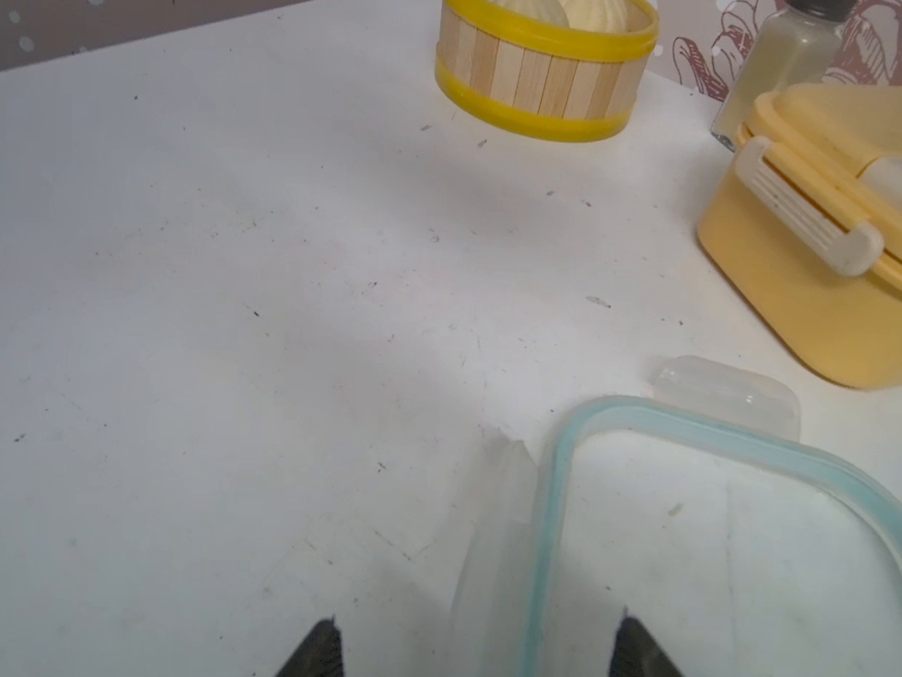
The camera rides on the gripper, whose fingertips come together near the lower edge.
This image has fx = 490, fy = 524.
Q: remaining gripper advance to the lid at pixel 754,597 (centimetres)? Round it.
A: 6 centimetres or so.
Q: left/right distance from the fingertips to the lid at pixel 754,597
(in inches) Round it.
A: Best guess: 4 inches to the right.
